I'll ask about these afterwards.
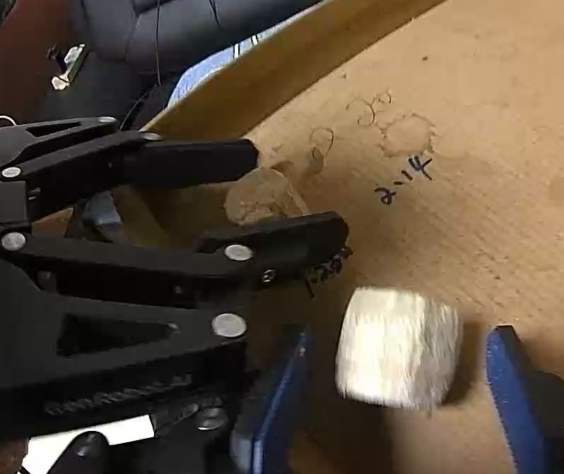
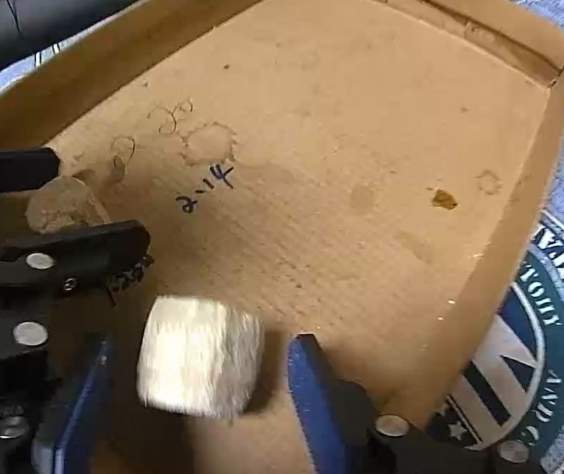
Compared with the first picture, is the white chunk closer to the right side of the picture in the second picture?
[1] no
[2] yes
[1]

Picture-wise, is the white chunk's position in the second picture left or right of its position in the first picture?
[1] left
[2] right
[1]

